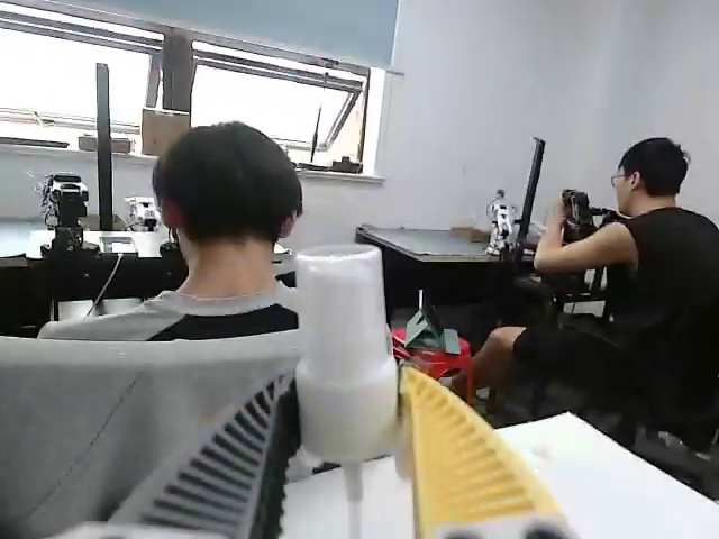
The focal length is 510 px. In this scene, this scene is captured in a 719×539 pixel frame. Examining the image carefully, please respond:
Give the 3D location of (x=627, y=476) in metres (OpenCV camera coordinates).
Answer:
(0.344, 0.265, 0.655)

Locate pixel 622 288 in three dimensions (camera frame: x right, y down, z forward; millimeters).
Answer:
(869, 56, 1688)

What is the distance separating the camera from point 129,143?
6.527 ft

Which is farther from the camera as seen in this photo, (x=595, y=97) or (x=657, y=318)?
(x=595, y=97)

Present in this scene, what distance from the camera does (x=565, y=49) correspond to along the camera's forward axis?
8.951ft

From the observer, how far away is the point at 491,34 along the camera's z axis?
8.293ft

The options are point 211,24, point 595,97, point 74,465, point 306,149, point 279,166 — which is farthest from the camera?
point 595,97

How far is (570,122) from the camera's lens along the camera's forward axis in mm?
2856

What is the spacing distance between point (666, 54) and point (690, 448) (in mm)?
1988

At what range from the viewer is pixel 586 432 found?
751 millimetres

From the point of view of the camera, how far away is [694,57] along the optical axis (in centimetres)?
242.9

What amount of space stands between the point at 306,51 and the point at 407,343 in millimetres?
1272

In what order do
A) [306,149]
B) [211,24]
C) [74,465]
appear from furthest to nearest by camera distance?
[306,149], [211,24], [74,465]

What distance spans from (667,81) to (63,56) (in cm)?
273.8

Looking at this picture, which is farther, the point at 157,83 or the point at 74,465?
the point at 157,83

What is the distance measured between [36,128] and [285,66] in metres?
1.026

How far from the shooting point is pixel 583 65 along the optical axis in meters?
2.799

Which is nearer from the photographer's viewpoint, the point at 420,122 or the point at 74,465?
the point at 74,465

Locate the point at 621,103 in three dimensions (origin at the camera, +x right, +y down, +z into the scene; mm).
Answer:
(1413, -906, 2756)

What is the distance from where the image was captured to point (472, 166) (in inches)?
106.04

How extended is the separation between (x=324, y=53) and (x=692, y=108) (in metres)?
1.786

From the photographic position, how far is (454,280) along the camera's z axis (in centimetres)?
230.4

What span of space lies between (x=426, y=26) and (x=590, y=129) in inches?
46.90
